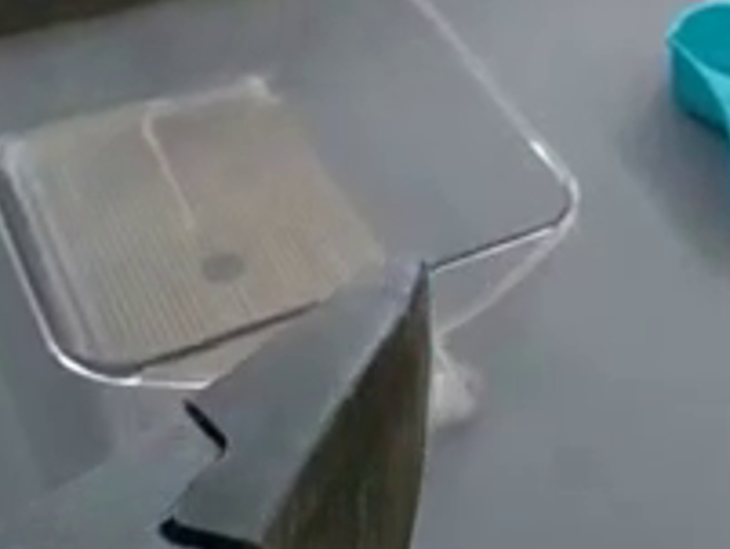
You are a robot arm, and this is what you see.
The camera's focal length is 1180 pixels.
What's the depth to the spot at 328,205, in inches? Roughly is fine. It's about 19 in away.
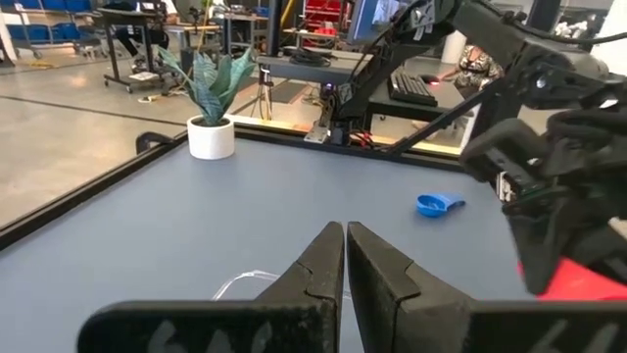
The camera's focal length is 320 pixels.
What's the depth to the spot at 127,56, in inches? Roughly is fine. It's about 205 in away.
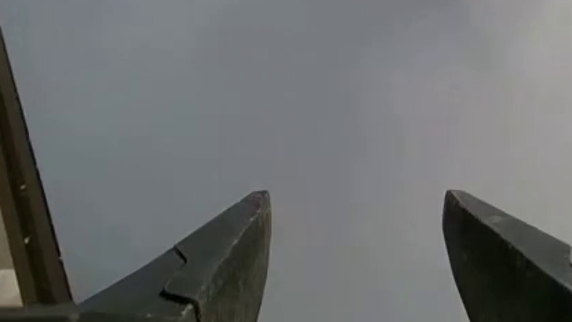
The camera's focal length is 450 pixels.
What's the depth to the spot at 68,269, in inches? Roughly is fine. It's about 9 in away.
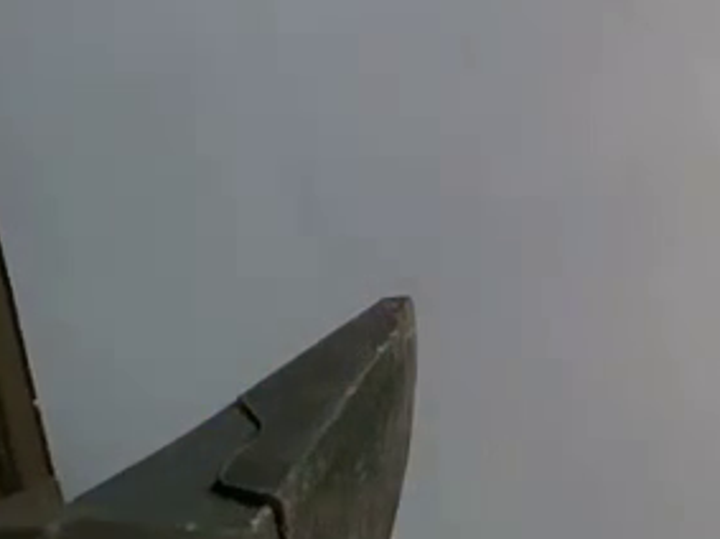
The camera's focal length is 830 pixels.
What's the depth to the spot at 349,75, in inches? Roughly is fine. It's about 11 in away.
